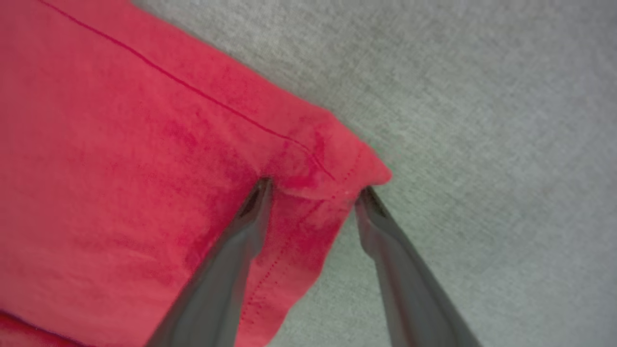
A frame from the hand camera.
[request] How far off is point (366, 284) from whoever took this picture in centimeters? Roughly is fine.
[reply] Around 10 centimetres.
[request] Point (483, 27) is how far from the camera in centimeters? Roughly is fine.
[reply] Around 6 centimetres.
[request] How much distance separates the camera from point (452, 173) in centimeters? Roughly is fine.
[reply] Around 8 centimetres.
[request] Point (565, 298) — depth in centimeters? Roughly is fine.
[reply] Around 11 centimetres.
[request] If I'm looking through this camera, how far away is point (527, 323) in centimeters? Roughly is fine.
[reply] Around 11 centimetres.
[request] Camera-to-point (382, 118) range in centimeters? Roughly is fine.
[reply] Around 7 centimetres.
